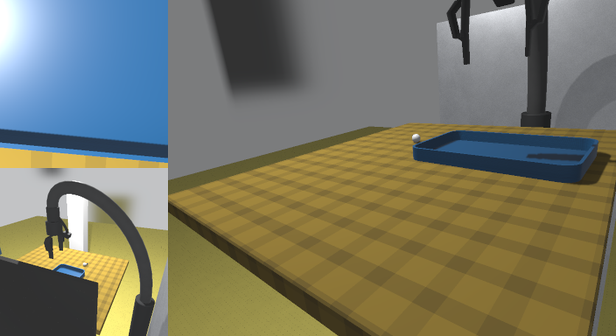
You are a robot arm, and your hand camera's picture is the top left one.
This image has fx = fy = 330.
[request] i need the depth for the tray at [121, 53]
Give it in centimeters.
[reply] Roughly 29 centimeters.
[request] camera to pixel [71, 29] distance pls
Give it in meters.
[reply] Roughly 0.29 meters.
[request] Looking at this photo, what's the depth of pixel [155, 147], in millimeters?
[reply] Roughly 310 millimeters.
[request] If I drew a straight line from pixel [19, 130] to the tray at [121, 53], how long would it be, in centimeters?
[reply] Roughly 12 centimeters.
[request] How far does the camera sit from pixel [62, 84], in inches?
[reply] Roughly 12 inches.
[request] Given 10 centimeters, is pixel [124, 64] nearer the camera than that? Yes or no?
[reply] No.
